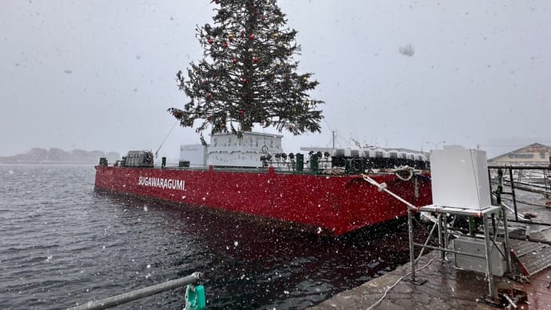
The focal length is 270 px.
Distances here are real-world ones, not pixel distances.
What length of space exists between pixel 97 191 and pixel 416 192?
3029 cm

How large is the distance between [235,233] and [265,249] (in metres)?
2.24

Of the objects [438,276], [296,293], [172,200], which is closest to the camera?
[438,276]

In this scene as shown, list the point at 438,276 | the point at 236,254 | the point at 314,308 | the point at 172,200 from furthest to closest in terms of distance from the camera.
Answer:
the point at 172,200 > the point at 236,254 > the point at 438,276 > the point at 314,308

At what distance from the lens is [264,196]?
38.2 ft

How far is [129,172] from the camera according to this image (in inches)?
884

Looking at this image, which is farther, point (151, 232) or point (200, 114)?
point (200, 114)

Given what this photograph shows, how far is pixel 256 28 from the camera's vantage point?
19.0 metres

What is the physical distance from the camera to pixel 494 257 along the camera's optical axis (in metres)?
4.87

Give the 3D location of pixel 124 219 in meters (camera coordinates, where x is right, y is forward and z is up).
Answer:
(-7.96, 14.42, -3.40)

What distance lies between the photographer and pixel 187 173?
16.2 meters

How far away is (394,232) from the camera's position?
10938 mm

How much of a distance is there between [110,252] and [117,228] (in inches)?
153

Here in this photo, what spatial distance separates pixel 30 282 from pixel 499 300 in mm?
10001

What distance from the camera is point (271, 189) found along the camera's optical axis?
11.4 metres

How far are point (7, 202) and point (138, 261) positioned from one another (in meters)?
23.1

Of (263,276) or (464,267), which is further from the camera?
(263,276)

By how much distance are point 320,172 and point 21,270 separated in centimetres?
960

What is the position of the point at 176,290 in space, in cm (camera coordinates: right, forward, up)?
(-227, 628, -312)

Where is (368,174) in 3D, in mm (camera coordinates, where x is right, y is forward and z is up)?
(3525, 10328, -741)

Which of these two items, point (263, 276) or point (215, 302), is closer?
point (215, 302)

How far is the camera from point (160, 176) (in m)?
18.6

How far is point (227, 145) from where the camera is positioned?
17.9m
